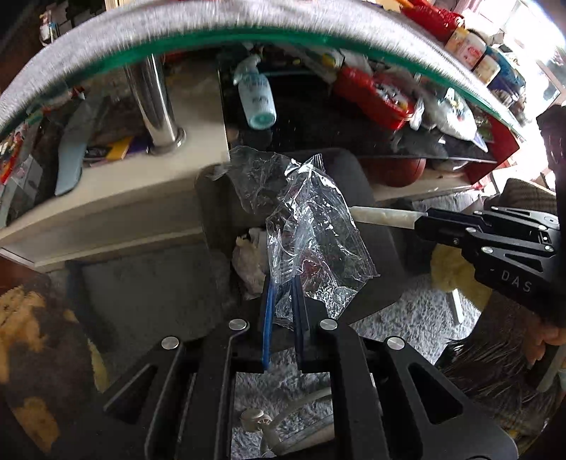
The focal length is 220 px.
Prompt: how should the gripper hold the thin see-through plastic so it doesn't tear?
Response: pinch gently, lift slowly

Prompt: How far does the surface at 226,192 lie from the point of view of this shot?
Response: Around 0.208 meters.

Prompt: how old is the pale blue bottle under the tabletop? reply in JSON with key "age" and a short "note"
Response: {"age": null, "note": "can't tell the bottle's age from a photo"}

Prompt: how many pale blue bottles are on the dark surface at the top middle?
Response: just one

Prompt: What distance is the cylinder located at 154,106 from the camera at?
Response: Around 0.165 meters.

